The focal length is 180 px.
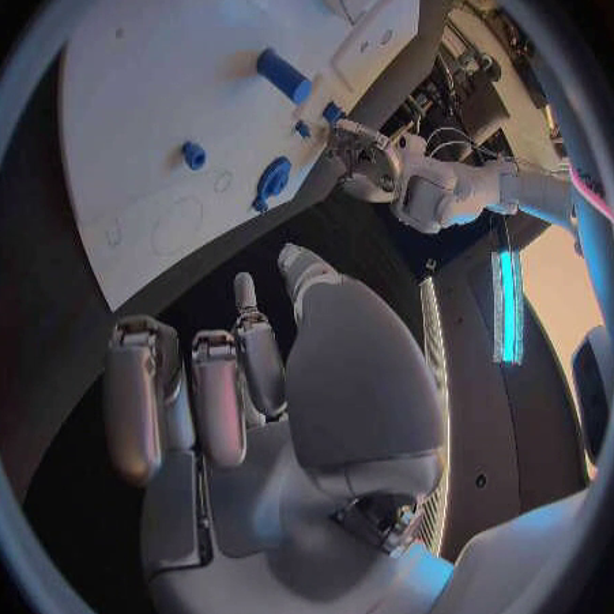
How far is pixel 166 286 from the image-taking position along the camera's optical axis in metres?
0.224

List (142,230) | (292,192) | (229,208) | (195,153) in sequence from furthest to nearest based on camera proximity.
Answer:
(292,192), (229,208), (142,230), (195,153)

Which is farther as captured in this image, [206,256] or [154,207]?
[206,256]

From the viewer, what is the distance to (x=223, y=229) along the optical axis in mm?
253

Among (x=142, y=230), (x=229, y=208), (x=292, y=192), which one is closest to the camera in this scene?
(x=142, y=230)

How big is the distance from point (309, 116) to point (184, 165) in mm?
171

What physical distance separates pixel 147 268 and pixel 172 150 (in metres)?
0.113

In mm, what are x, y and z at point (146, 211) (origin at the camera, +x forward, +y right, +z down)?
(106, -129, -63)

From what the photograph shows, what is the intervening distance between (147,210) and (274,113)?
0.141m

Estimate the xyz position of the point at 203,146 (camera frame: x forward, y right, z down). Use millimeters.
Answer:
(113, -82, -105)

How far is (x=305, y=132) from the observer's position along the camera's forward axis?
0.658 ft

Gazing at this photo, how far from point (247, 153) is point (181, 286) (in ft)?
0.686

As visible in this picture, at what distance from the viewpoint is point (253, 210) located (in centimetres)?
29.4

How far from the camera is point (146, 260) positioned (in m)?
0.143

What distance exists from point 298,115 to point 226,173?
10.5 cm

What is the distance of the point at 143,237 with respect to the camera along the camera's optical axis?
0.120 metres

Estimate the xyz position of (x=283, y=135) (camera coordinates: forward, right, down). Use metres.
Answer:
(0.191, -0.026, -0.171)

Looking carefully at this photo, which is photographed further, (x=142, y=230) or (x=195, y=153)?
(x=142, y=230)

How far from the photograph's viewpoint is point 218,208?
20.3 cm

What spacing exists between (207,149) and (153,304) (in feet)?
0.665

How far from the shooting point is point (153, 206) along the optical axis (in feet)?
0.360

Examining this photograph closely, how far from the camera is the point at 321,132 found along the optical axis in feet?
0.832
